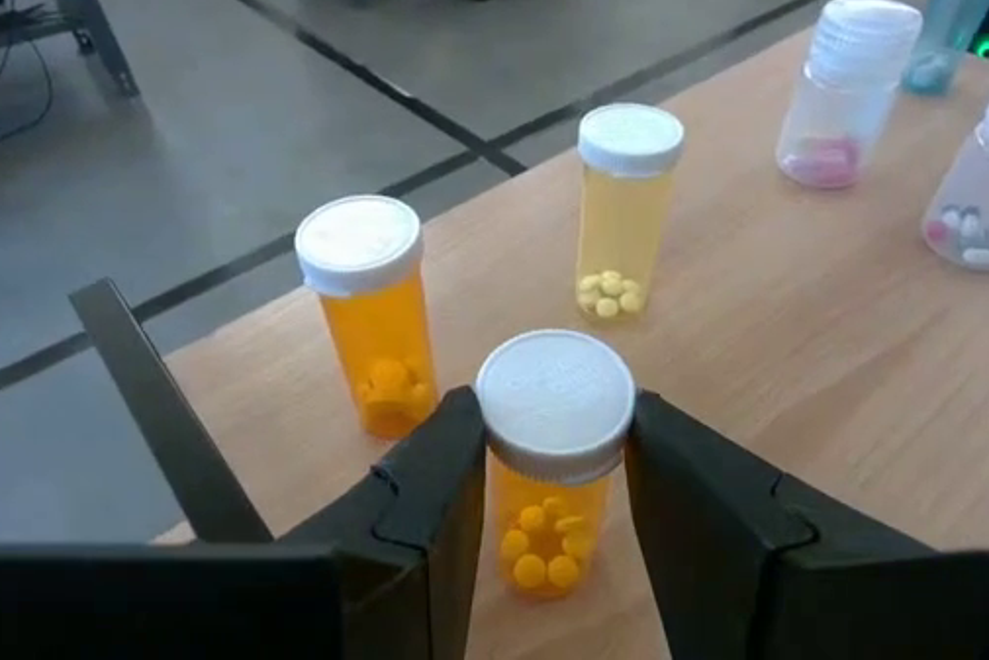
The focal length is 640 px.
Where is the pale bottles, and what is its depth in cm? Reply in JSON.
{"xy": [837, 89], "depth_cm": 22.7}
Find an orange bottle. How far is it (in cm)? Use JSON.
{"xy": [549, 469], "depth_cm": 9.6}
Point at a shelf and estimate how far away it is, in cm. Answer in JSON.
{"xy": [798, 328], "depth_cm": 19.4}
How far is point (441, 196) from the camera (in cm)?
191.9
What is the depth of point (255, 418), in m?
0.176
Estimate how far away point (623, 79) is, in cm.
244.9
